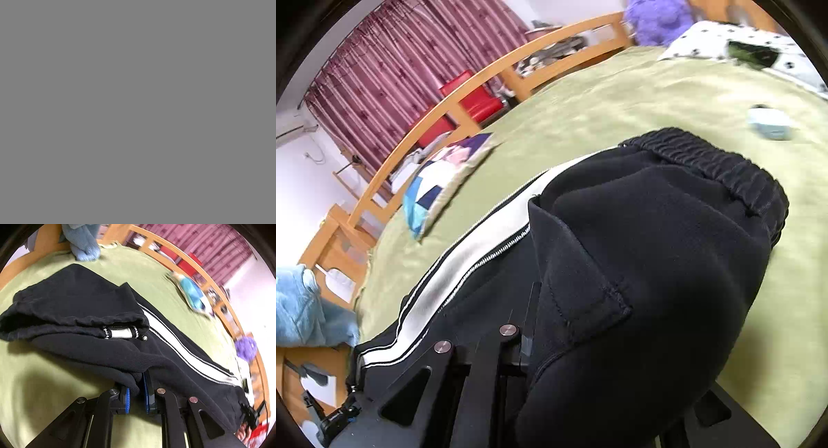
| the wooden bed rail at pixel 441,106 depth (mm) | 642 |
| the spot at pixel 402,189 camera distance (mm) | 778 |
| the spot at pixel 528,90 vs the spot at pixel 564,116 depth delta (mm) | 267 |
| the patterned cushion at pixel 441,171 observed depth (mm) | 466 |
